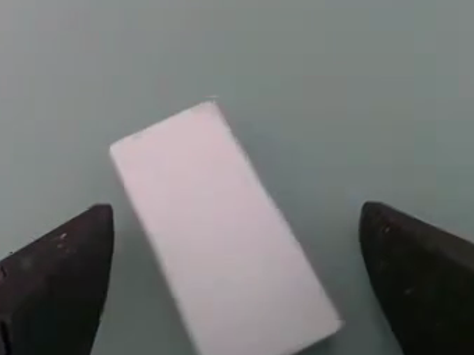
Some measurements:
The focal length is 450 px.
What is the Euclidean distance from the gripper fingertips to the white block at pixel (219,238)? 0.6 inches
